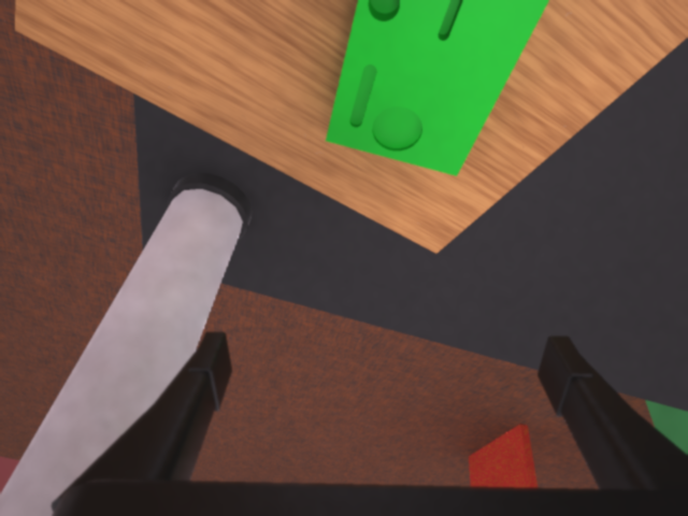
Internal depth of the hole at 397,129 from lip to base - 0.004m
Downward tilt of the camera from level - 43°
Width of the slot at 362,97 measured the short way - 0.010m
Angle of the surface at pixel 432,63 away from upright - 90°
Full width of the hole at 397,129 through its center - 0.041m
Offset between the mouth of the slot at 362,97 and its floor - 0.004m
